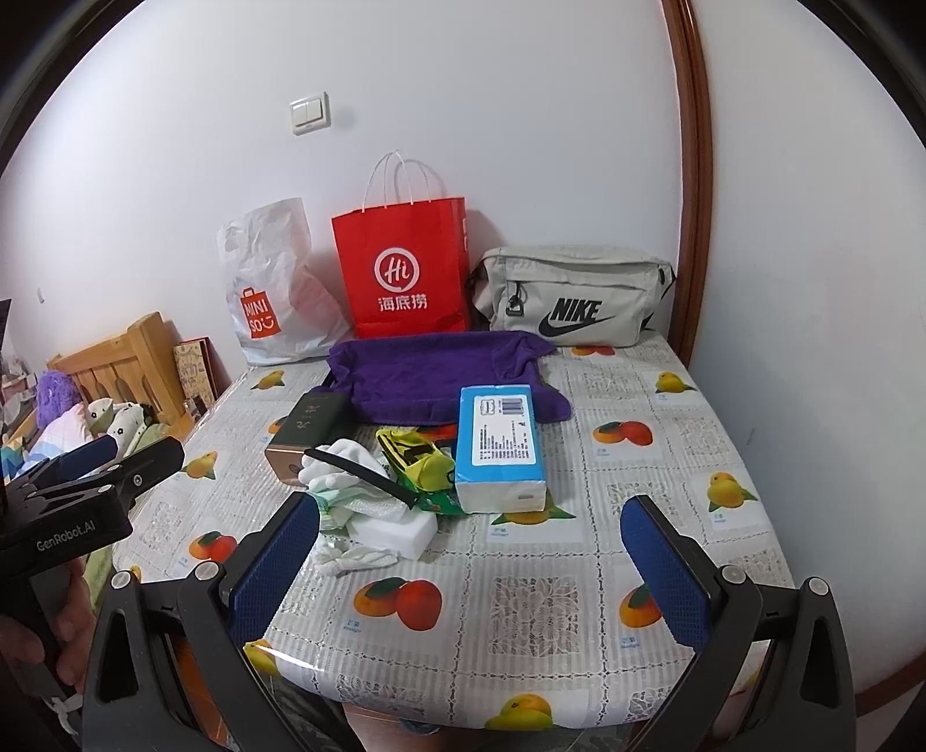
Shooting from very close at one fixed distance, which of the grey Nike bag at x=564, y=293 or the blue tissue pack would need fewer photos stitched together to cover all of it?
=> the blue tissue pack
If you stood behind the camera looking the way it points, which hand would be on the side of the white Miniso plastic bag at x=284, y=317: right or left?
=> left
